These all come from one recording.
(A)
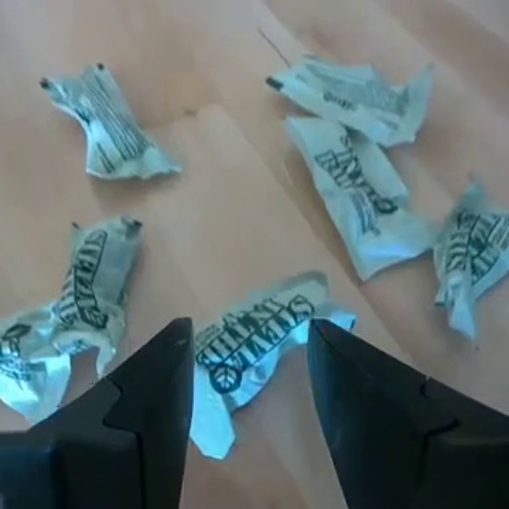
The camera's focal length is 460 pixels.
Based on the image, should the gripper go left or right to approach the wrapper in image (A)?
right
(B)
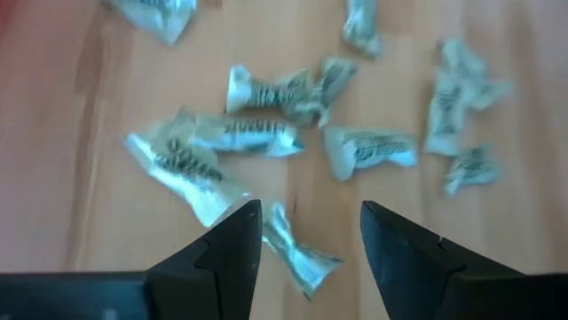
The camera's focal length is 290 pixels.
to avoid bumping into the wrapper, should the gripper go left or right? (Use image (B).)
left
